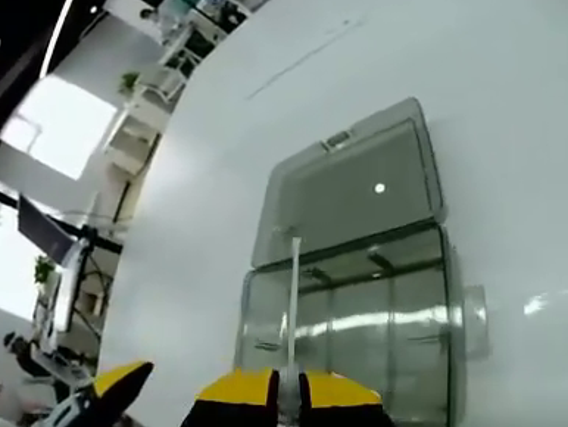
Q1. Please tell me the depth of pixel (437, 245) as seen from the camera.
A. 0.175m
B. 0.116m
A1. A

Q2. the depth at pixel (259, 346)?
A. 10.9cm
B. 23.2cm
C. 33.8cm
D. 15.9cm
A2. B

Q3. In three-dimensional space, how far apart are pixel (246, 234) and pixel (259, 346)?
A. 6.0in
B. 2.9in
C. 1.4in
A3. A

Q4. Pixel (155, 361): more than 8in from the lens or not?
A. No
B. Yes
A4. B

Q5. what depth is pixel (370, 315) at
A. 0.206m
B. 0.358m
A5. A

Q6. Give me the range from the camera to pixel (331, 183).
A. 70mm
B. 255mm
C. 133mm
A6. B

